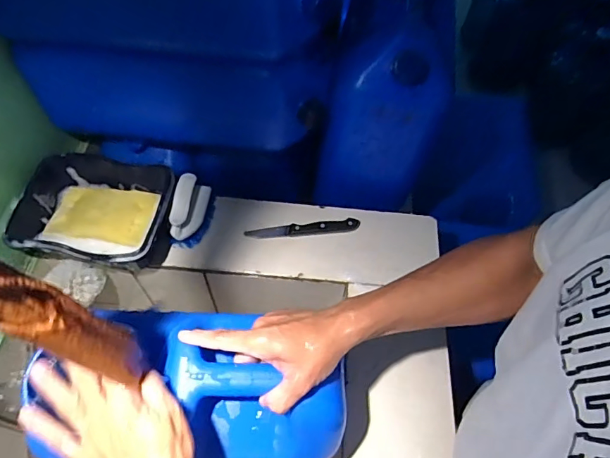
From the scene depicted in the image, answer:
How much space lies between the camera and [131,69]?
0.598 metres

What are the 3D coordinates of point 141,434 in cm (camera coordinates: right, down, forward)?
(-13.2, 16.5, 36.4)

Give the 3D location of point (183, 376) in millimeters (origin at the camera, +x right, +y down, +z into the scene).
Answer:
(-116, 141, 431)

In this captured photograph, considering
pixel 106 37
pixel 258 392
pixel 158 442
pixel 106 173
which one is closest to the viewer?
pixel 158 442

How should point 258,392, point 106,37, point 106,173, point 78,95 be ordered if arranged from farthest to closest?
point 106,173 > point 78,95 > point 106,37 > point 258,392

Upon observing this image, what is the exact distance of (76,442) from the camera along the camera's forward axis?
386mm

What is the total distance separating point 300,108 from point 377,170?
0.170 meters

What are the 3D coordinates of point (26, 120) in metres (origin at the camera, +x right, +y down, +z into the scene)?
(-0.410, -0.160, 0.666)

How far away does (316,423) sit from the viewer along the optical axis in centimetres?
47.7

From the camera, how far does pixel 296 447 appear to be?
47.7cm

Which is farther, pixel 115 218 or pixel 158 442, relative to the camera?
pixel 115 218

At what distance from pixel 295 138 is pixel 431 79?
0.210 m

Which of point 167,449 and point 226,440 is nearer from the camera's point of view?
point 167,449

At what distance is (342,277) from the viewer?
689 mm

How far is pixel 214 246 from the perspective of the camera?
704 millimetres

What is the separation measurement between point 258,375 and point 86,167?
0.460 m

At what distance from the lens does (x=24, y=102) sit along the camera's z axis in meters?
0.649

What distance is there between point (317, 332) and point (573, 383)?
21.5cm

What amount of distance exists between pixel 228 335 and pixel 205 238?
1.000 feet

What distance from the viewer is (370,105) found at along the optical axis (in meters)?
0.618

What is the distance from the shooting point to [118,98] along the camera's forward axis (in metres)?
0.644

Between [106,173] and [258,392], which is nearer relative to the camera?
[258,392]

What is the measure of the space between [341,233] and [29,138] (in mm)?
501
